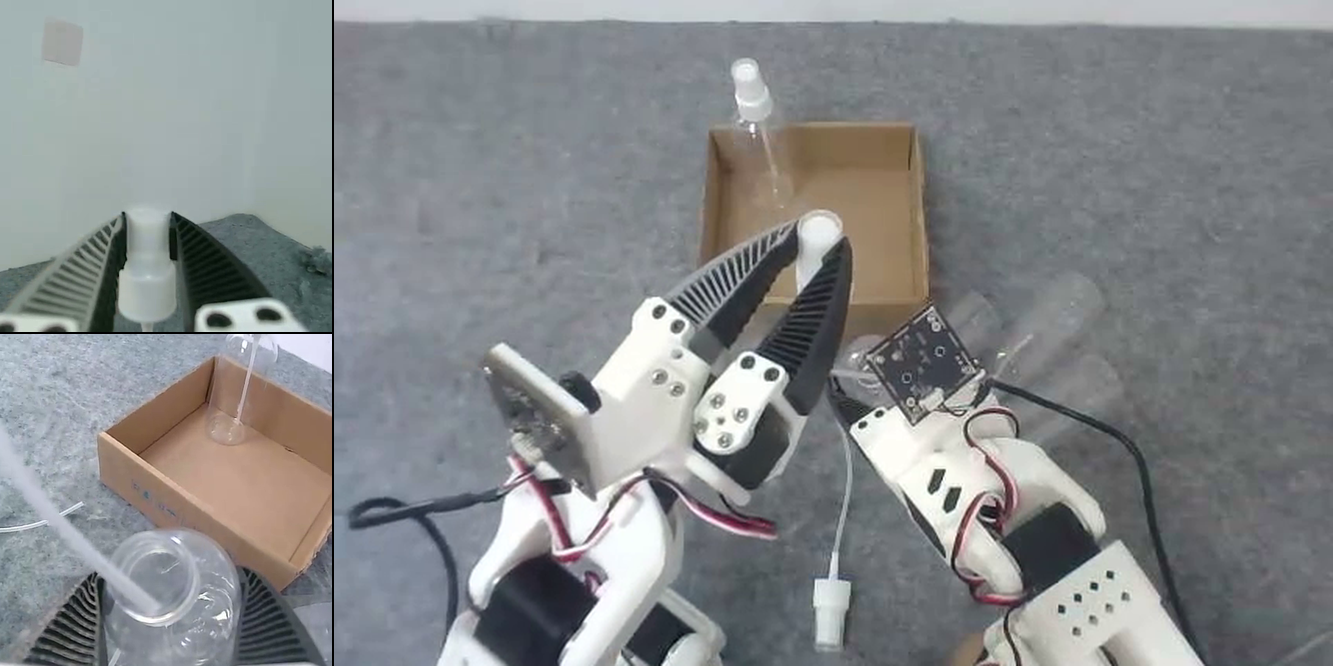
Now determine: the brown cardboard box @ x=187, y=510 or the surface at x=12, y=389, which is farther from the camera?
The surface at x=12, y=389 is further.
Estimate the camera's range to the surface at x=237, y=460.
It's about 29.0 centimeters away.
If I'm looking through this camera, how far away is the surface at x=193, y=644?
I'd estimate 11.3 centimeters.
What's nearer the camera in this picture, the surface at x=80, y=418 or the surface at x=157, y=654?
The surface at x=157, y=654 is nearer the lens.
